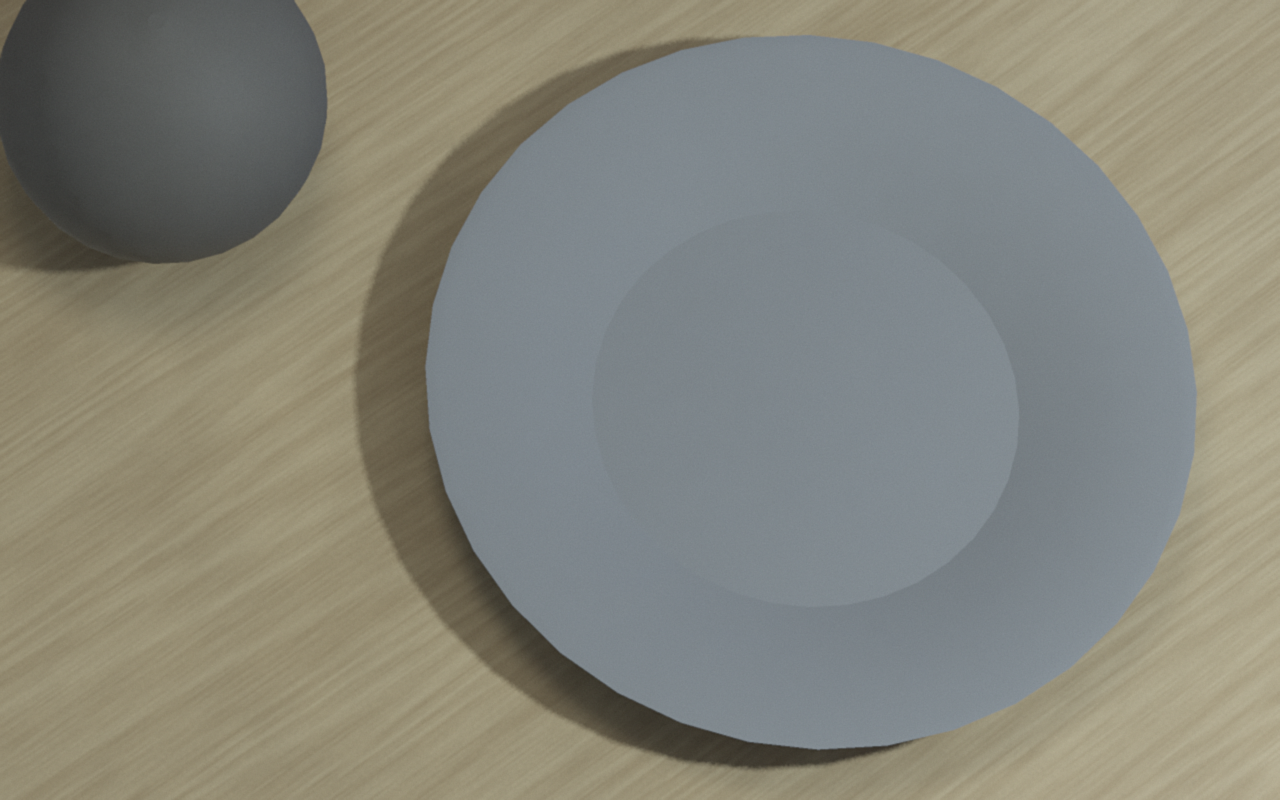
<question>If you measured straight from the ball seen at (162, 119) to the plate seen at (811, 392) with a ruler, what would you get?
(A) 5.8 inches
(B) 11.8 inches
(C) 2.9 inches</question>
<answer>(A)</answer>
<question>Checking: how far is point (138, 255) from point (842, 487)?
(A) 5.9 inches
(B) 3.2 inches
(C) 10.9 inches
(D) 1.7 inches</question>
<answer>(A)</answer>
<question>Could you estimate how far the plate seen at (811, 392) is from the camera?
(A) 34.2 inches
(B) 52.6 inches</question>
<answer>(A)</answer>
<question>Please report the distance between the lens and the ball seen at (162, 119).
(A) 9.9 inches
(B) 32.3 inches
(C) 17.9 inches</question>
<answer>(B)</answer>
<question>At what distance from the camera does point (675, 574) appear?
(A) 33.5 inches
(B) 18.0 inches</question>
<answer>(A)</answer>
<question>What is the depth value of point (138, 255)?
(A) 19.8 inches
(B) 7.0 inches
(C) 11.8 inches
(D) 33.2 inches</question>
<answer>(D)</answer>
<question>Camera distance of point (607, 545)?
(A) 19.0 inches
(B) 58.8 inches
(C) 33.4 inches</question>
<answer>(C)</answer>
<question>I'd like the distance from the camera to point (295, 125).
(A) 77.1 inches
(B) 50.4 inches
(C) 32.9 inches
(D) 21.5 inches</question>
<answer>(C)</answer>
